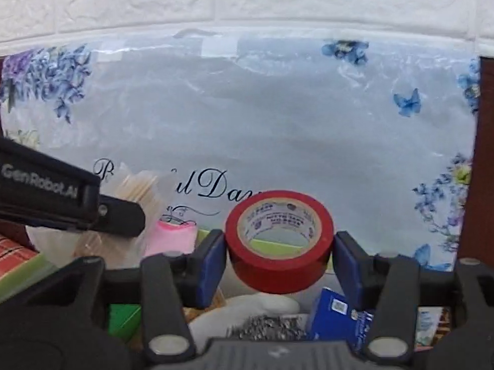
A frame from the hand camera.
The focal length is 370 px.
Question: What's the minimum gripper opening that fits around the red tape roll at 297,213 in cm? A rough figure will do. Answer in JSON.
Answer: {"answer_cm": 4}

